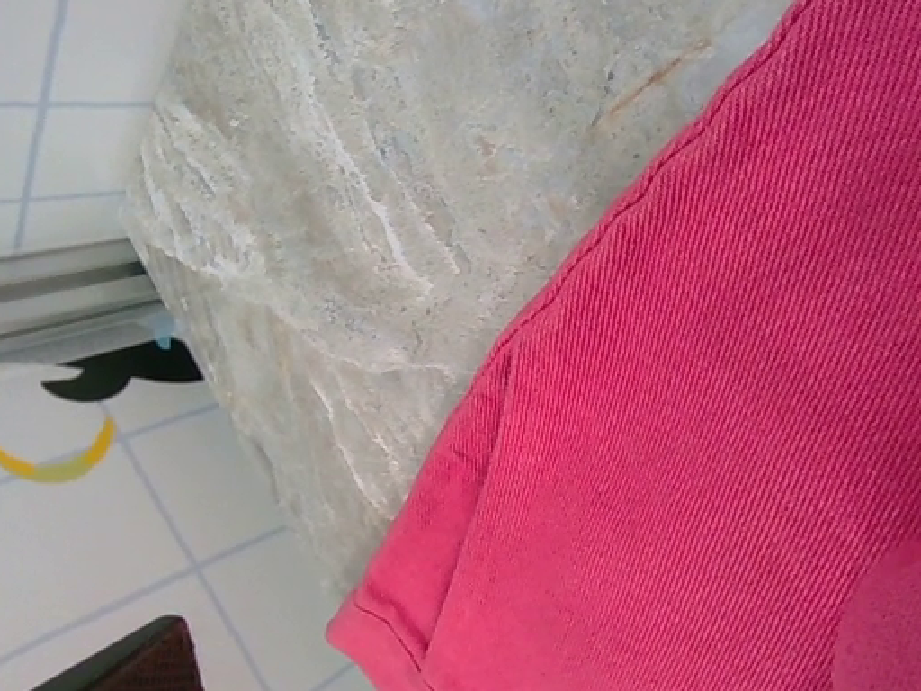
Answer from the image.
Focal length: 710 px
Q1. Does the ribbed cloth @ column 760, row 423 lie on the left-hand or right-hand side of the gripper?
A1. right

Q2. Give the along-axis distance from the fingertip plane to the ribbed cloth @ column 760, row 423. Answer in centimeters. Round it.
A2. 7

